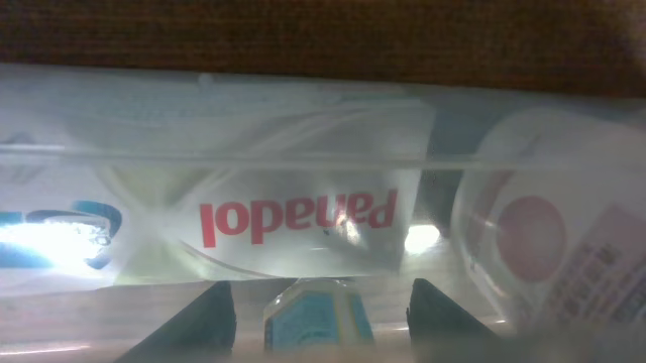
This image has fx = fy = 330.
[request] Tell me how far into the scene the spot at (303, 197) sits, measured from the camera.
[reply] Close to 109 mm.
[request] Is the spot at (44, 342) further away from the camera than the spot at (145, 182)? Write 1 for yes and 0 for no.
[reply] 1
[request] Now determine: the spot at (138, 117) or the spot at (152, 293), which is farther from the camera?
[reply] The spot at (152, 293) is the farther one.
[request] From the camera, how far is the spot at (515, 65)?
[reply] Estimated at 102 mm.
